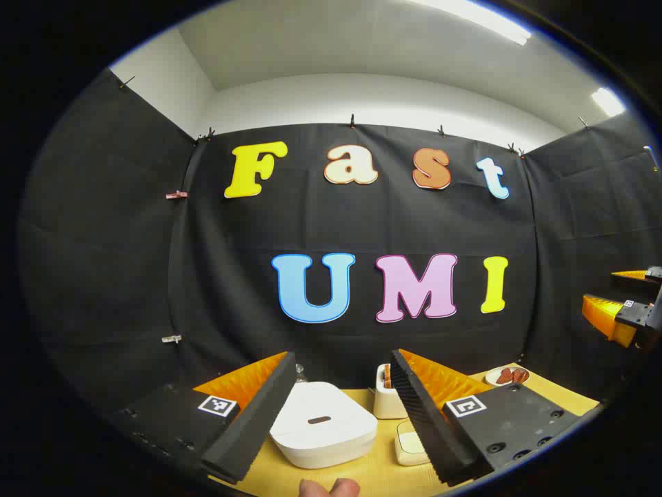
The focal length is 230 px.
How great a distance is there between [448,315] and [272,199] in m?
0.951

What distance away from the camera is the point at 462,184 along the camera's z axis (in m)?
0.877

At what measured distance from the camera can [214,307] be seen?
0.843 m

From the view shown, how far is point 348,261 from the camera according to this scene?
863 millimetres

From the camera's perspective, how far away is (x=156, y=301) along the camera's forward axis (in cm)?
69.5

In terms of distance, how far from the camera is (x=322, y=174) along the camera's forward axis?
916 mm

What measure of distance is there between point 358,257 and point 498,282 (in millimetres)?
696

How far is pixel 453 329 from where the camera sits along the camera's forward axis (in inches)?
31.64

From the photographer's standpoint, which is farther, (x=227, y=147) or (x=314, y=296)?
(x=227, y=147)

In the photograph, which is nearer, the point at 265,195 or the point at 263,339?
the point at 263,339

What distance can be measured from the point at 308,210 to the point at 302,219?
0.164ft

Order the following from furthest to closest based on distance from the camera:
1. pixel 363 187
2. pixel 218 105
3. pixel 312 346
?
pixel 218 105 > pixel 363 187 > pixel 312 346

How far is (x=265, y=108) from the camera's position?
0.989 m

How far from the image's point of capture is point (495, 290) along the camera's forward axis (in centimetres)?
80.9

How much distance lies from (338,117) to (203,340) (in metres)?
1.408

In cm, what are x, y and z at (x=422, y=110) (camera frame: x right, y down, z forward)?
(51.9, -91.6, 96.5)

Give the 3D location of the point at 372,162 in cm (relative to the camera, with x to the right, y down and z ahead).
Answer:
(18.3, -44.5, 92.1)

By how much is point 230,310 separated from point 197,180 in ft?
2.414

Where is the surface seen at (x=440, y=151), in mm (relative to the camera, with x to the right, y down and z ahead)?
(541, -553, 900)

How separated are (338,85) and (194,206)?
1136mm

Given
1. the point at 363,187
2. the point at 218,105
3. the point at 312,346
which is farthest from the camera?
the point at 218,105

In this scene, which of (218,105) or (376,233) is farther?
(218,105)

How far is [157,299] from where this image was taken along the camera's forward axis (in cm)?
70.8
